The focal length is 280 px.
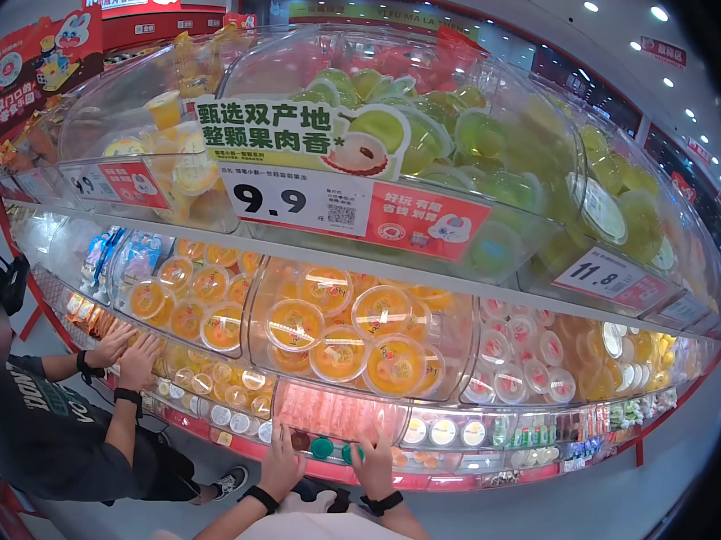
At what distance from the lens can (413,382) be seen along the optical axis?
29.3 centimetres

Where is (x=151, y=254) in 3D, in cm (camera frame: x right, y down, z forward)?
(-39.1, -3.1, 41.1)

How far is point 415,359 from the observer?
0.995 ft

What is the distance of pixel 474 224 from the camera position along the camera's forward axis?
6.40 inches

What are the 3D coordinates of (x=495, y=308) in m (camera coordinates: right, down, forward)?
(0.234, 0.065, 0.432)

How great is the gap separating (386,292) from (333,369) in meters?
0.116

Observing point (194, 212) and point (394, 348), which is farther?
point (394, 348)

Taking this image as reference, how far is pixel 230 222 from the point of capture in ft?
0.765

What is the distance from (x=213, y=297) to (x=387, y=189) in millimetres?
353

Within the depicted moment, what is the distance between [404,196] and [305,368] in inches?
10.13

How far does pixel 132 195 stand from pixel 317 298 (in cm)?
25.7

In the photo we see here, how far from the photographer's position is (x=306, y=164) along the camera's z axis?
14.3 cm

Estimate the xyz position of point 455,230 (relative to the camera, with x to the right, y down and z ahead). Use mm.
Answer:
(62, -25, 172)

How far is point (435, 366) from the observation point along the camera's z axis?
0.323 metres

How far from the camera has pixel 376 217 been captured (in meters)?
0.175

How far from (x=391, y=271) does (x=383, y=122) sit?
14.1cm

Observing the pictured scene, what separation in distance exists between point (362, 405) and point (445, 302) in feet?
0.948

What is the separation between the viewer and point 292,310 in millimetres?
337

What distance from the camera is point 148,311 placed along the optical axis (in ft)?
1.058
